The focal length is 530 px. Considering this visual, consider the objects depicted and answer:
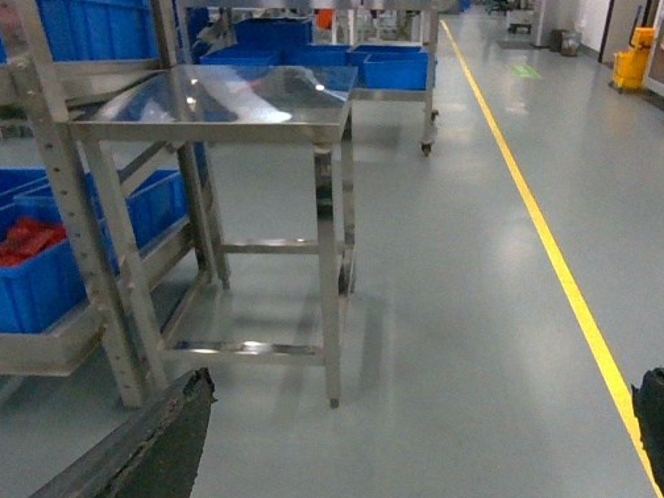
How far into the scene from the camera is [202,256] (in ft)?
6.345

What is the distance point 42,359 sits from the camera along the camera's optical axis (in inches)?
46.87

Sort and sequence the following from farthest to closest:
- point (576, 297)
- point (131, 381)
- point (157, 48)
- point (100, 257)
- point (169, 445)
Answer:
1. point (576, 297)
2. point (157, 48)
3. point (131, 381)
4. point (100, 257)
5. point (169, 445)

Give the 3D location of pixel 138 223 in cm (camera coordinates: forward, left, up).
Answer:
(165.0, 58.1, 7.6)

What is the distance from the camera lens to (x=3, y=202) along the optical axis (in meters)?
1.690

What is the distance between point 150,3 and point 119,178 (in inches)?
24.84

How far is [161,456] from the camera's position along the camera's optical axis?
0.261 ft

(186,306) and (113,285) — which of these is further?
(186,306)

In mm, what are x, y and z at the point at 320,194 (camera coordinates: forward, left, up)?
(1113, 22, 113)

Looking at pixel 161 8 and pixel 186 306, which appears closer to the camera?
pixel 161 8

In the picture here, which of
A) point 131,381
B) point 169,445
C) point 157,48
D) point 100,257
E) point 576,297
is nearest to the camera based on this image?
point 169,445

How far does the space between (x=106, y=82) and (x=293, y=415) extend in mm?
937

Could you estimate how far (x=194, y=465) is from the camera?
0.094m

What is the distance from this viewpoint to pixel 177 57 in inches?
64.60

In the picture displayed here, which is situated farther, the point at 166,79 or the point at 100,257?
the point at 166,79

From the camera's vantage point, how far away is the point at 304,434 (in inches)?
53.35

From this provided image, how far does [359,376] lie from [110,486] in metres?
1.516

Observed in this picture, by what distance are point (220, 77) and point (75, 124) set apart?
492 millimetres

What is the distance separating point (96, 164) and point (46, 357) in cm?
43.8

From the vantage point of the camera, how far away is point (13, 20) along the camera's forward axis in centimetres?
96.6

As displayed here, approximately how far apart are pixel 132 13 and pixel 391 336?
3.963ft

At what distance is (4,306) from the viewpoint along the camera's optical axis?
1.163 m

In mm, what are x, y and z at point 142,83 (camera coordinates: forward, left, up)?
(1403, 480, 422)
